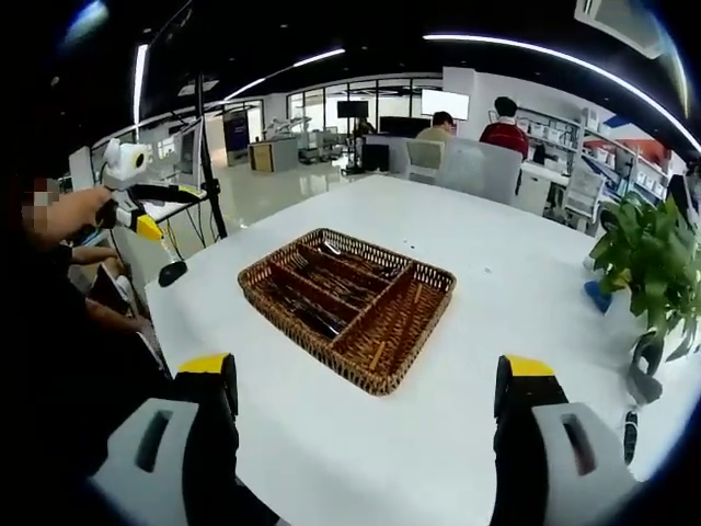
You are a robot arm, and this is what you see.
How far away does the spot at pixel (523, 179) sit from the point where this was shot? 2113 millimetres
How far away does the spot at pixel (533, 329) sit from the point where this was shot? 346 millimetres
How far away does the spot at pixel (467, 434) sit from the point where this was shot? 213 millimetres
How far away does the spot at pixel (300, 89) sit from the point where this was shot? 5466 millimetres
How far away does the spot at pixel (415, 425) sit from the point where this was shot? 235 millimetres
How far away does the spot at pixel (335, 432) sit from the point where this was shot? 231 millimetres
Less than 800 millimetres between the lens and the spot at pixel (398, 251)? Return a boolean. true
Taking depth into account, what's the distance between the spot at pixel (467, 434) and the spot at pixel (415, 425)? 73 millimetres
